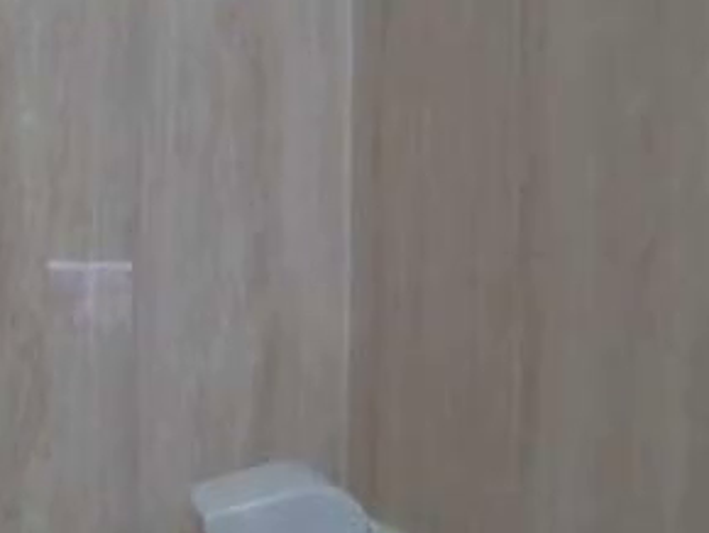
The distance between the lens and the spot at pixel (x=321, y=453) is 571 mm.
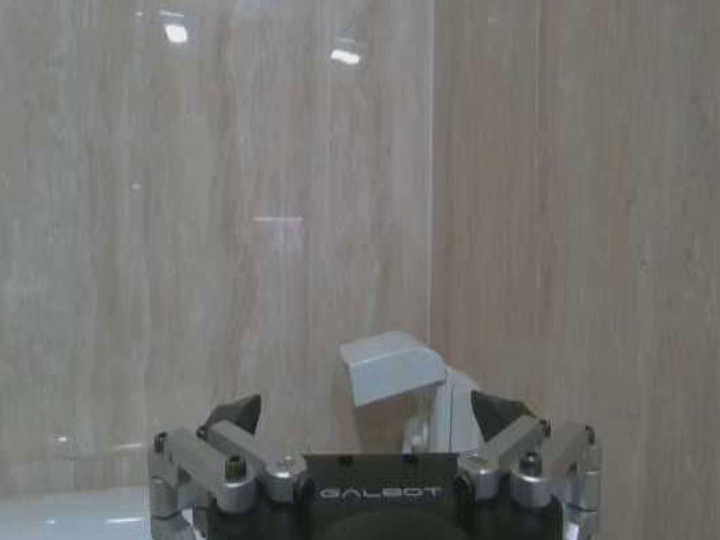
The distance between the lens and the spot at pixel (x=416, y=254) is 547 mm.
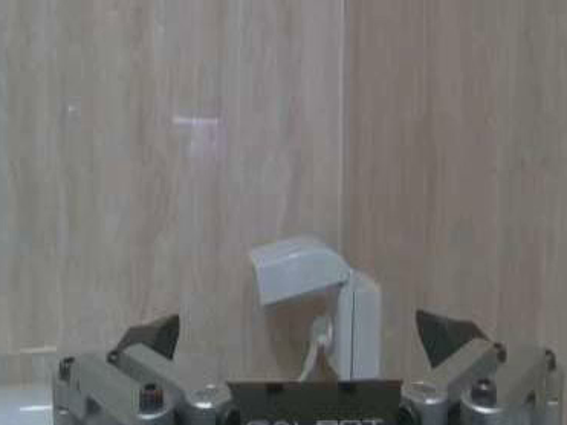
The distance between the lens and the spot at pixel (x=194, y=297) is 595 mm.
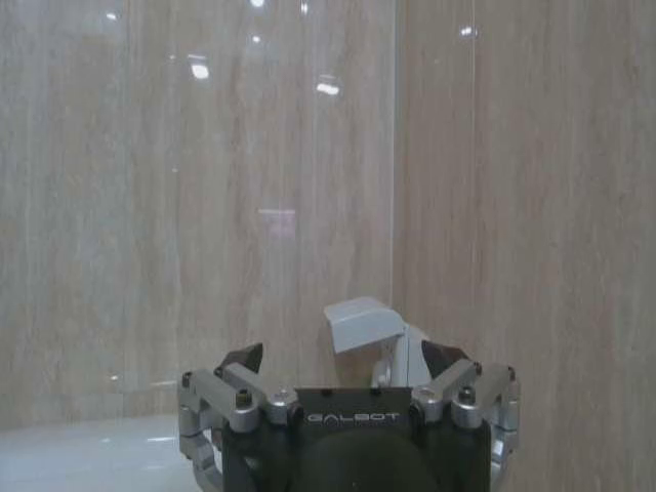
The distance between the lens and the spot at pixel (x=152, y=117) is 485 mm.
